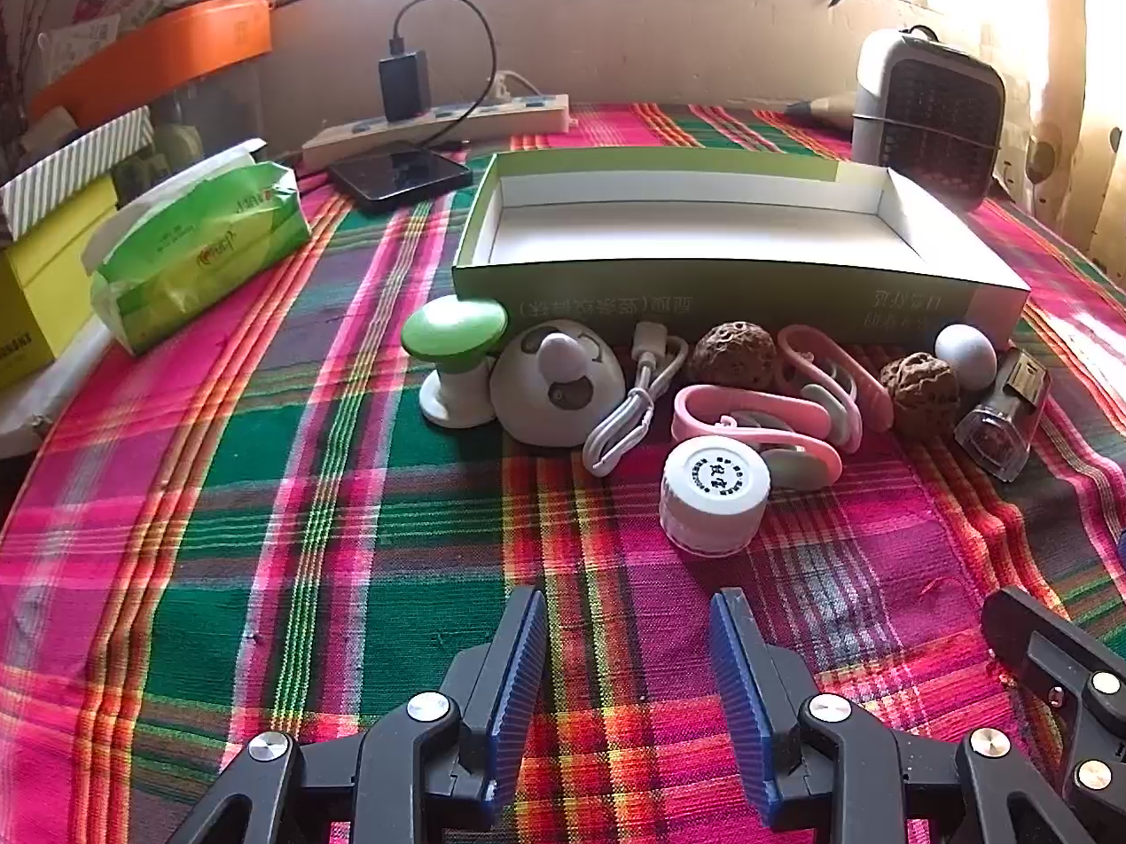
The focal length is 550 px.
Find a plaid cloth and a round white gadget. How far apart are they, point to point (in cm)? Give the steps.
Plaid cloth: pixel (240, 541), depth: about 13.6 cm
Round white gadget: pixel (714, 480), depth: about 12.7 cm
Difference in the image plane: about 14.0 cm
Depth difference = 13.6 - 12.7 = 0.9 cm
Distance = sqrt(difference in the image plane^2 + depth difference^2) = sqrt(14.0^2 + 0.9^2) = 14.0 cm
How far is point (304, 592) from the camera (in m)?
0.127
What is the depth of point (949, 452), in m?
0.167
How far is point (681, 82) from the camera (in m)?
0.529
